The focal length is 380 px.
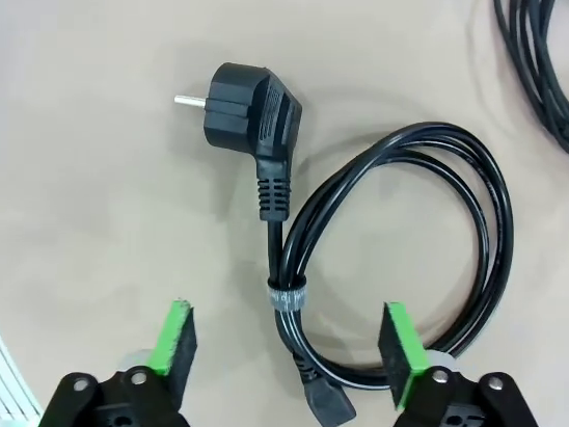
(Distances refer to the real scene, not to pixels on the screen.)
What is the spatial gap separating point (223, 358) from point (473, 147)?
0.609 feet

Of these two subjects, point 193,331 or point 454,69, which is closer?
point 193,331

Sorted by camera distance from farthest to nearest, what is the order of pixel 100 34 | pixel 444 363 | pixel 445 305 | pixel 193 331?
pixel 445 305, pixel 100 34, pixel 193 331, pixel 444 363

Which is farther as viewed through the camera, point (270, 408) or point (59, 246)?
point (270, 408)

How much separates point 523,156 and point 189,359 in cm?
21.4

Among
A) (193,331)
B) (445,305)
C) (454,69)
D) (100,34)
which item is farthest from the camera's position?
(445,305)

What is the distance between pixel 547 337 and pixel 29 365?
392 millimetres

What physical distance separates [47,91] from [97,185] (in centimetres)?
5.8

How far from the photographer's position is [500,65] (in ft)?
0.59

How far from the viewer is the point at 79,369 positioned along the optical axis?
0.20 metres

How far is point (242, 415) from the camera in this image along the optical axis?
0.732ft

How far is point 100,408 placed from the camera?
8.3 centimetres

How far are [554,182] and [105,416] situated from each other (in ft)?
0.89

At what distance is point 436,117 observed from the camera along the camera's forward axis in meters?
0.18

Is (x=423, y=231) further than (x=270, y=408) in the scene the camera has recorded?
No

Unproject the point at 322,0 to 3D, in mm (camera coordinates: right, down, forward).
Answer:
(19, -105, 164)

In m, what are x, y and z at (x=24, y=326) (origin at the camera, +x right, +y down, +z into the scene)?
(-0.167, 0.072, 0.192)

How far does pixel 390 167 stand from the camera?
18.9 centimetres

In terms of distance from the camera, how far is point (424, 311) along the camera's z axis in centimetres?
21.5

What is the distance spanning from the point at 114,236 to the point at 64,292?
2.02 inches

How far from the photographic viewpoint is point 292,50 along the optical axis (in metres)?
0.17

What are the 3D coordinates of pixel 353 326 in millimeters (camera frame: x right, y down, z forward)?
(41, 67, 212)

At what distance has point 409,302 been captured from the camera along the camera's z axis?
0.696ft
